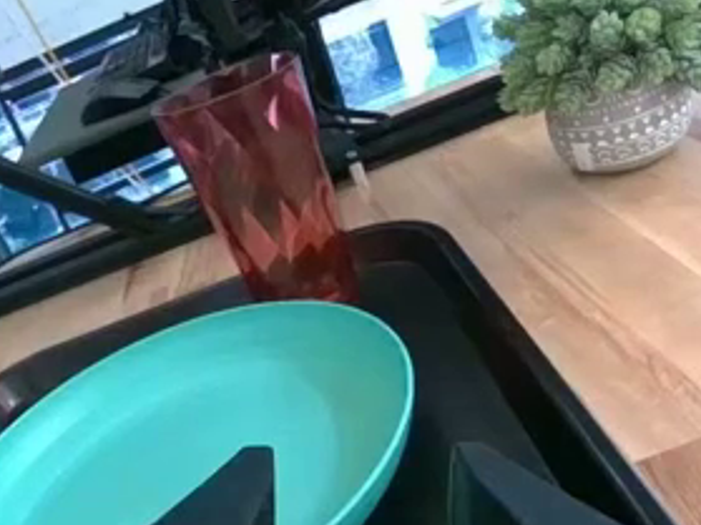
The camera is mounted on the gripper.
I need to know which of the point at (x=624, y=430) and the point at (x=621, y=330) is farther from the camera.
Answer:
point at (x=621, y=330)
Let me know the depth of the point at (x=172, y=86). I need it in inches. Number only.
Answer:
41.7
What's the 3D distance the point at (x=621, y=330) to the point at (x=167, y=244), in inches? Number only.
Answer:
18.3
distance camera the point at (x=159, y=501)
I need it in inches. Number only.
Answer:
15.8
Let me check the distance from the point at (x=159, y=501) to the point at (x=543, y=420). I need it in inches. Number only.
Answer:
7.6
Which is nearer in depth, the point at (x=543, y=420) or the point at (x=167, y=244)?
Answer:
point at (x=543, y=420)
From this vantage point, how far off is the point at (x=8, y=136), in inches? Number only.
Answer:
128.2
Measure the point at (x=8, y=136) to the point at (x=172, y=86), straight line. I need it in inches. Number only.
Answer:
98.4
